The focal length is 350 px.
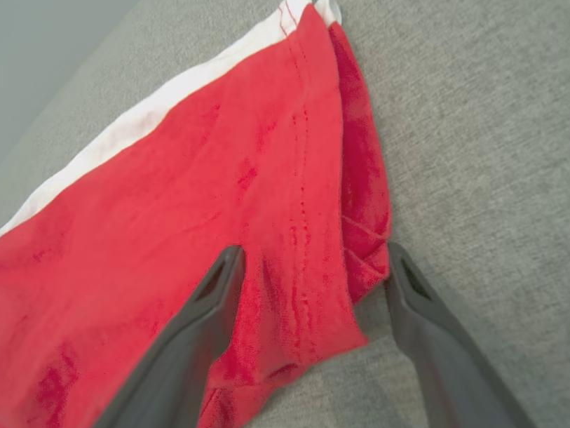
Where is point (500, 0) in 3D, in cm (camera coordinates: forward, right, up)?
(10.3, 6.6, 6.6)

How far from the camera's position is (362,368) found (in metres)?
0.101

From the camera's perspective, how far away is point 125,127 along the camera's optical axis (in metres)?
0.203

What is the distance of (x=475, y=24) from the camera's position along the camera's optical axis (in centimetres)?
10.5

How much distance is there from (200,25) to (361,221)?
0.150 metres

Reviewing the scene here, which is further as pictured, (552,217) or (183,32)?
(183,32)

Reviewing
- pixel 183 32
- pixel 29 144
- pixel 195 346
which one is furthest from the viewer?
pixel 29 144

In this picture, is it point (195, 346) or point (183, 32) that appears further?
point (183, 32)

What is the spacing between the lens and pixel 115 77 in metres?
0.243

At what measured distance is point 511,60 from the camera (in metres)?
0.097

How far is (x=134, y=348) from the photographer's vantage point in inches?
5.93

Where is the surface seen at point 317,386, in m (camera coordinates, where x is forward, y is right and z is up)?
(0.108, 0.010, -0.055)

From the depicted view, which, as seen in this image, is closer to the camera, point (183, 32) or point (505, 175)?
point (505, 175)

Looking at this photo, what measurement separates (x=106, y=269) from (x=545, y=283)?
182 millimetres

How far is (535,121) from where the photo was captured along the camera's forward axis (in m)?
0.091

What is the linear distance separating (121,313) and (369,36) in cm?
15.3

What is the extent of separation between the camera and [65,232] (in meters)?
0.212

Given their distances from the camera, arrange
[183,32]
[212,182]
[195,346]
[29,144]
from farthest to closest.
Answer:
[29,144] → [183,32] → [212,182] → [195,346]

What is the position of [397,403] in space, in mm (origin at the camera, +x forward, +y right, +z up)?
(95, 32, -54)

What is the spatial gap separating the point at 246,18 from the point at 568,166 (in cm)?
14.7

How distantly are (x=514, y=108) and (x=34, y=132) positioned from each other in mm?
373

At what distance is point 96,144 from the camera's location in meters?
0.219

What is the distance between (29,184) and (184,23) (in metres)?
0.201
